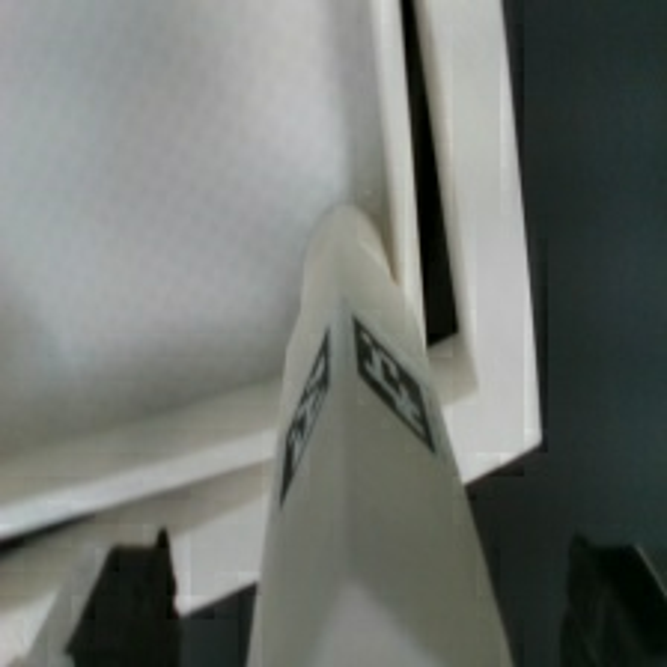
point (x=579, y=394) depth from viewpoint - 20.6 cm
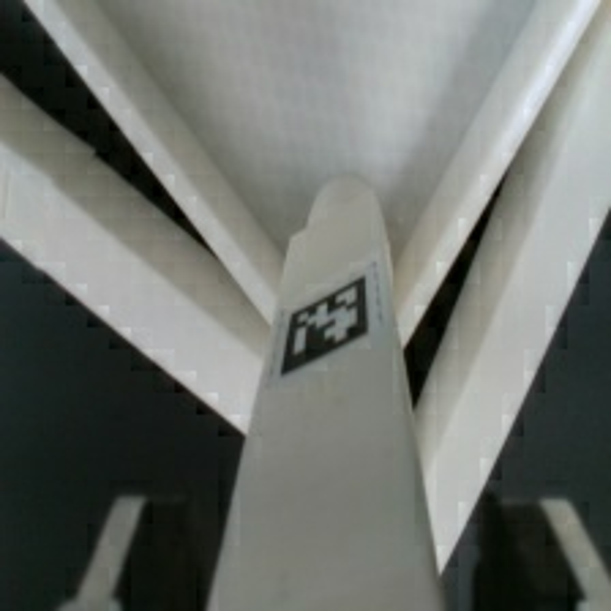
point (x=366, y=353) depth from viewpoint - 8.9 cm
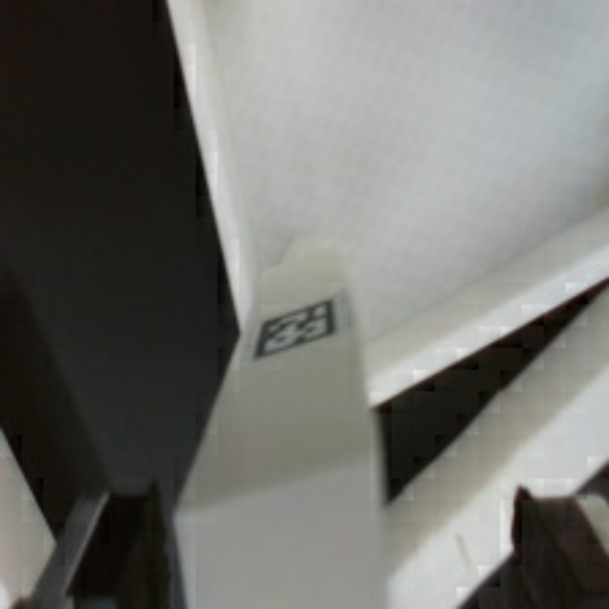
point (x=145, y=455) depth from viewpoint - 20.6 cm
